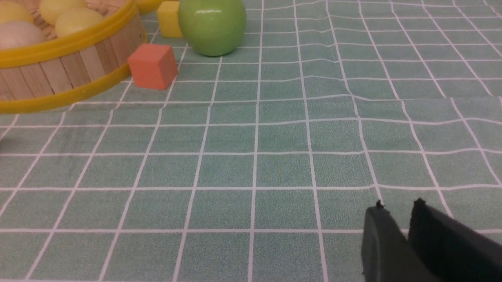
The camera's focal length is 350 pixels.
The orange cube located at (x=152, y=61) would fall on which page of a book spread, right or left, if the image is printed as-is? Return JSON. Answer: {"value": "left"}
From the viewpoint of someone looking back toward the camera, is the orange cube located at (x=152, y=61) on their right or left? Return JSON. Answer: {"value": "right"}
